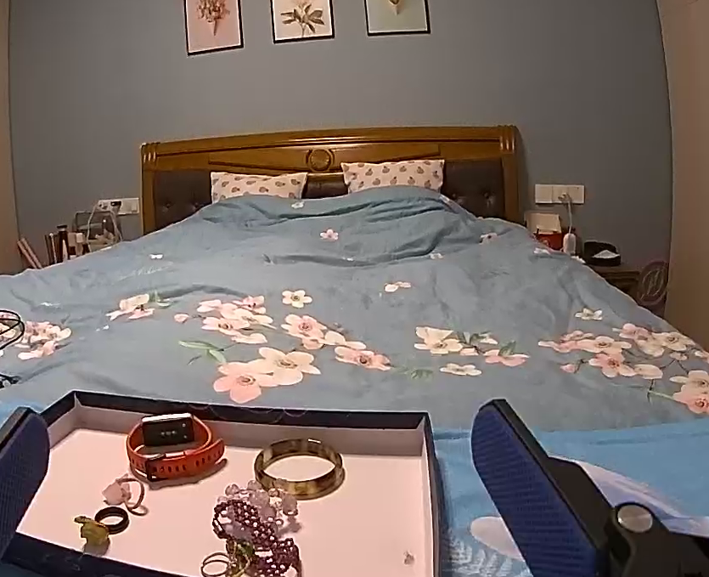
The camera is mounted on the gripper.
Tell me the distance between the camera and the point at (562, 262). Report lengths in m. 1.38
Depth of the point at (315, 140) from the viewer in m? 2.31
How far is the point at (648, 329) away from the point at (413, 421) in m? 0.72
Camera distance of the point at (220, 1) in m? 2.25
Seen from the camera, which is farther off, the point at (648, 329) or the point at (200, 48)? point at (200, 48)
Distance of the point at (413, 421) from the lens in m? 0.38
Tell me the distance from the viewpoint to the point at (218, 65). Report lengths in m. 2.33
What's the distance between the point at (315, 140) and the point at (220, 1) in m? 0.88
